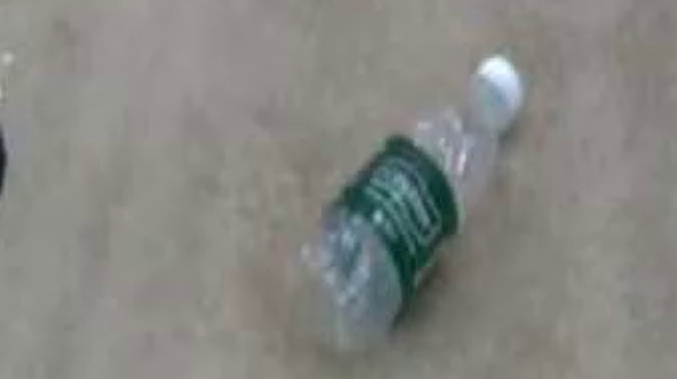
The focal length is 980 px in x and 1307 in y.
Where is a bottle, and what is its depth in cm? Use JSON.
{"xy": [384, 231], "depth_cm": 53.2}
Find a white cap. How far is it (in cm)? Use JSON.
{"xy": [499, 81], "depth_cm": 61.0}
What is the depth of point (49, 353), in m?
0.611
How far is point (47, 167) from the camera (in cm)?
70.6
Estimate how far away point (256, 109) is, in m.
0.695
